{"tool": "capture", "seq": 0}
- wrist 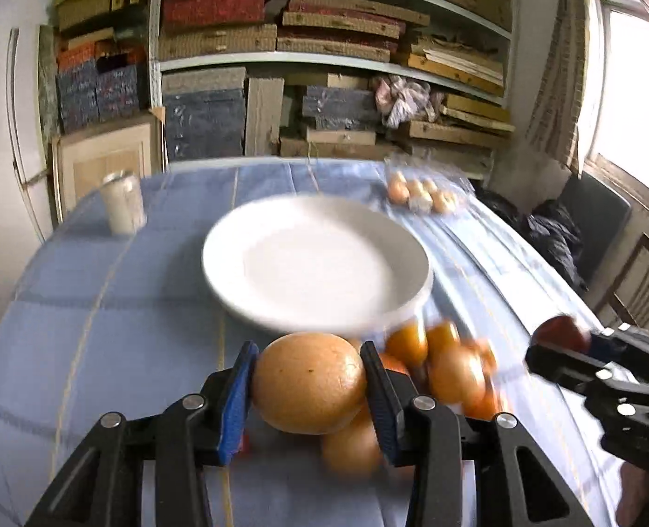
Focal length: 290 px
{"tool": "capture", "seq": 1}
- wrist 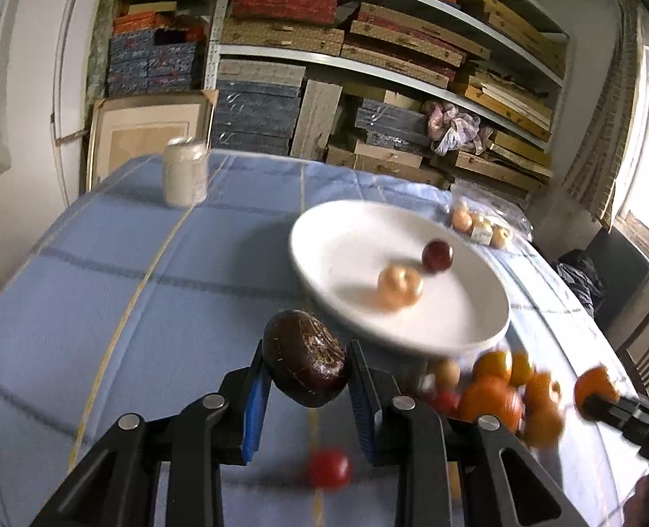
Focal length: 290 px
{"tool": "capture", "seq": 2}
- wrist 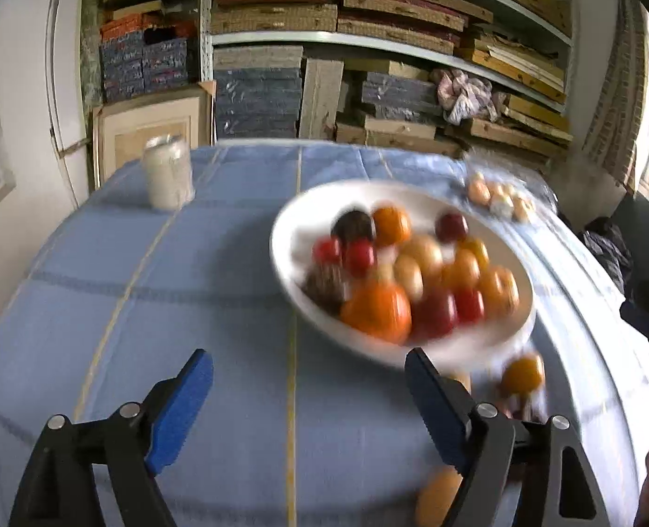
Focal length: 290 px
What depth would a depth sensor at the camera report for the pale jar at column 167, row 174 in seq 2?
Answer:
It's roughly 11.7 in from the lens.
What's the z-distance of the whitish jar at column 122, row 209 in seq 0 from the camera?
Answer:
Roughly 13.1 in from the viewpoint.
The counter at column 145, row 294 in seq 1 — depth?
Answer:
About 8.6 in from the camera.
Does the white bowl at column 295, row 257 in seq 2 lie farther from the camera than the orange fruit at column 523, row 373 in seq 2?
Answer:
yep
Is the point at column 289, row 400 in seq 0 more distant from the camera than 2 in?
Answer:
yep
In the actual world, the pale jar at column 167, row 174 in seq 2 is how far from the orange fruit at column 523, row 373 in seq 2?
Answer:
About 15.9 in.
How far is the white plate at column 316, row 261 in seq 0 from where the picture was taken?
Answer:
Roughly 13.3 in.
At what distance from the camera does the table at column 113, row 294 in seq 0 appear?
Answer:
Close to 10.3 in.
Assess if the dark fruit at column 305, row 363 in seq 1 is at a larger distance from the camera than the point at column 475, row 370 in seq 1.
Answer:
nope
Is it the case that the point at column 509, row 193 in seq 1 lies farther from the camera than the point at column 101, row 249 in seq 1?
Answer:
yep
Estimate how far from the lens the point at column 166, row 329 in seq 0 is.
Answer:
9.4 in, roughly.
